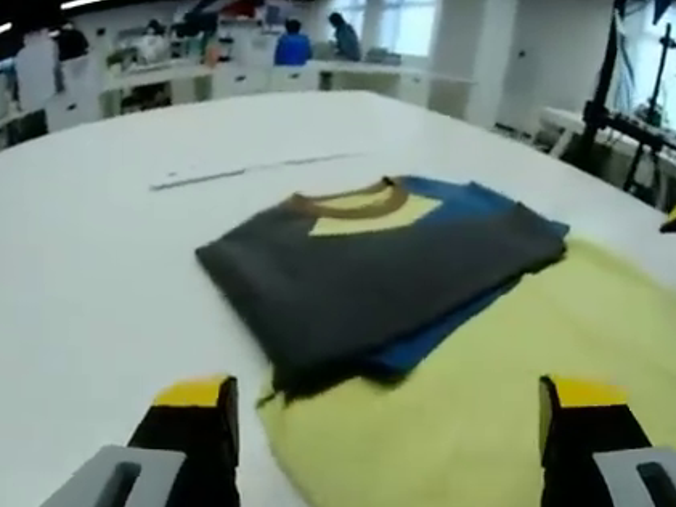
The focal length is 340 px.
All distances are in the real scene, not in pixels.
| range pixel x=651, y=228 to pixel x=248, y=284 | 56 centimeters |
| depth to pixel x=651, y=228 | 36 centimeters |
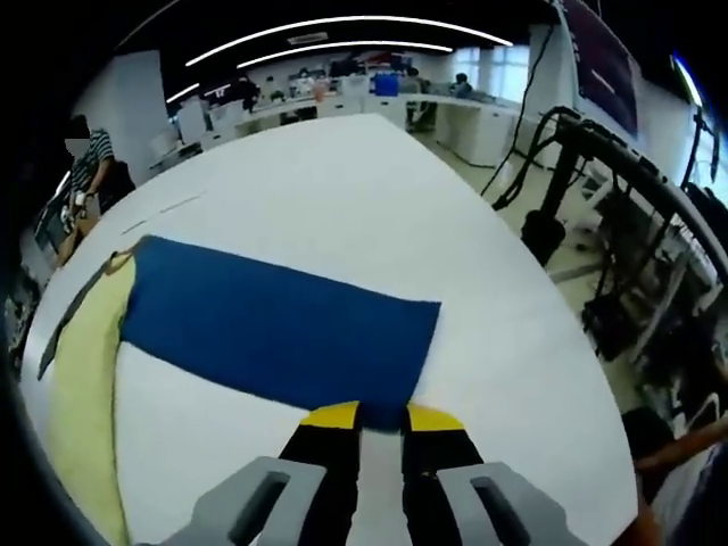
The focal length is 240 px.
| range pixel x=536, y=438 to pixel x=263, y=370 | 17 centimeters |
| depth to pixel x=534, y=407 | 11 centimeters |
